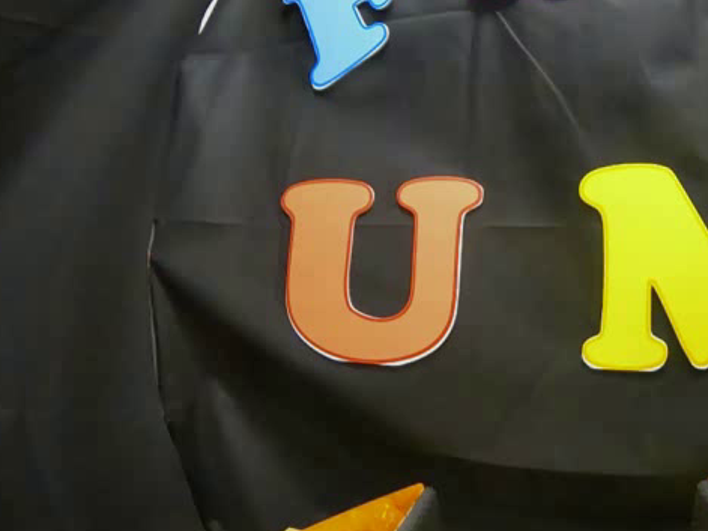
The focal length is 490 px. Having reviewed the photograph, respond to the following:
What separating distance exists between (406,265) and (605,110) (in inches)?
13.28

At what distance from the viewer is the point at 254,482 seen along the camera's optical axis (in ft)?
2.48

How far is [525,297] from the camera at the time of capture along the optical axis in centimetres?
54.0

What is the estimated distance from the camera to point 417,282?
616mm

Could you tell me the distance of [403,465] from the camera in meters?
0.62

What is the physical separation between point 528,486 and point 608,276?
1.068 ft

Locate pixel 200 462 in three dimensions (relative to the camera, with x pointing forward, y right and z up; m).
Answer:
(0.797, -0.321, -0.381)

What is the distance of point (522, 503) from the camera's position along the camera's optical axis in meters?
0.53

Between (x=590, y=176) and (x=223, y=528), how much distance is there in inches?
36.94

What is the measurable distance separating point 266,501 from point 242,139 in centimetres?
67.8

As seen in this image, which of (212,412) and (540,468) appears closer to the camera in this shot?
(540,468)

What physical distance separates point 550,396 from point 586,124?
1.255 ft

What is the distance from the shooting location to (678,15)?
43.8 cm

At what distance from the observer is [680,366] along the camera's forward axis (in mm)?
439

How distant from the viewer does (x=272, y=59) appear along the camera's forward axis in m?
0.80

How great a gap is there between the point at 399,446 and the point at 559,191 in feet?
1.42

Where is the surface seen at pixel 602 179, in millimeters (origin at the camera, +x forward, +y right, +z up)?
(493, 280, 117)

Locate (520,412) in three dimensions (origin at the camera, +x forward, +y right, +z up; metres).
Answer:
(0.532, 0.190, -0.204)

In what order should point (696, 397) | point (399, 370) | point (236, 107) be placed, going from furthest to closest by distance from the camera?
point (236, 107) > point (399, 370) > point (696, 397)

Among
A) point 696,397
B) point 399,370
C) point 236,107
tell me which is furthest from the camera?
point 236,107

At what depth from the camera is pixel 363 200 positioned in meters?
0.68

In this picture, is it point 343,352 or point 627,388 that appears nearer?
point 627,388

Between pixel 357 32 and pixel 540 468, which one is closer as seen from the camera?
pixel 540 468
